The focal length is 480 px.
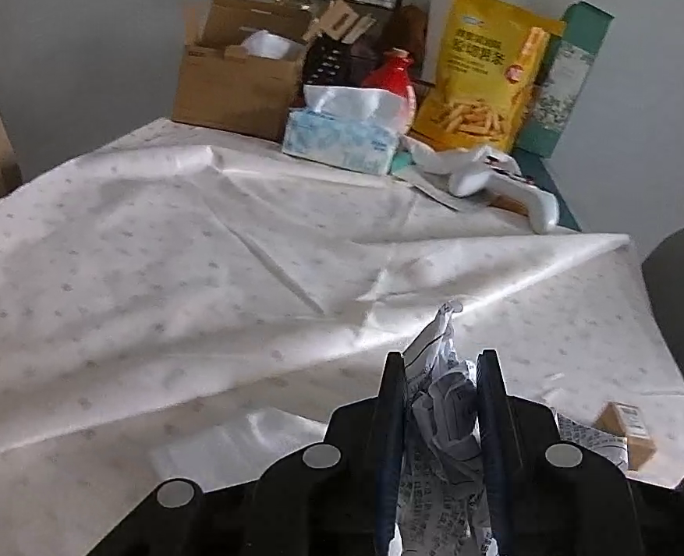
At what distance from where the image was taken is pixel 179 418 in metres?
0.26

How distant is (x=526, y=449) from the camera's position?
0.08m

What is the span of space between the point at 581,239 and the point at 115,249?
0.50 m

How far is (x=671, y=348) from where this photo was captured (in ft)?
2.05

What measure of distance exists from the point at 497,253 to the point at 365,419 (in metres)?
0.41

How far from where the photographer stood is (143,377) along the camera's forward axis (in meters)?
0.26

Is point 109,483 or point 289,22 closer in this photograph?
point 109,483

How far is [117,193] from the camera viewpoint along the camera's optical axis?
0.43m

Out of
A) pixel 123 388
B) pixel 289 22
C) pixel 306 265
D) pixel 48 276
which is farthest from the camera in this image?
pixel 289 22

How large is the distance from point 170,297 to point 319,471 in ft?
0.94

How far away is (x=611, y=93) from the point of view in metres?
0.89

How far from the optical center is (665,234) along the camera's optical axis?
3.321 feet

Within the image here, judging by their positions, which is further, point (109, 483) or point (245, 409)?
point (245, 409)

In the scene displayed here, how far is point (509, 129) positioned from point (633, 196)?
0.44 meters

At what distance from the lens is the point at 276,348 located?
300 mm

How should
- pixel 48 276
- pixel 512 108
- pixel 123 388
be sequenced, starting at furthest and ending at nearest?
pixel 512 108 > pixel 48 276 > pixel 123 388

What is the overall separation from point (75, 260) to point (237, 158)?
230mm

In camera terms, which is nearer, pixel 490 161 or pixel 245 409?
pixel 245 409

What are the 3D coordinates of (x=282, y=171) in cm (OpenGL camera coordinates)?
(-6.8, 11.7, -52.6)

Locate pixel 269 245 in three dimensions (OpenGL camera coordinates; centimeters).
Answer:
(-6.4, 2.8, -42.0)

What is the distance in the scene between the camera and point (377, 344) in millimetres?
343

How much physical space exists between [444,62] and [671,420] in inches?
26.67

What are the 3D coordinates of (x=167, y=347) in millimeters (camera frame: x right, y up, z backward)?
(-113, -45, -292)
